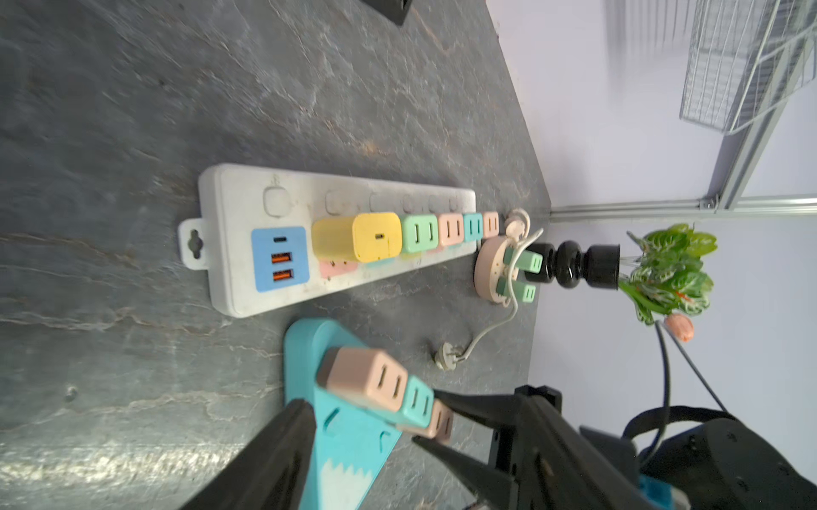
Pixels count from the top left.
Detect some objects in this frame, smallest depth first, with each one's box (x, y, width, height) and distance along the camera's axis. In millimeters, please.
- white power strip: [178, 164, 299, 153], 157 mm
- yellow plug adapter: [311, 212, 92, 51], 169 mm
- teal plastic tray: [283, 319, 118, 191], 194 mm
- green leafy plant: [618, 224, 99, 102], 513 mm
- black vase: [523, 241, 97, 48], 580 mm

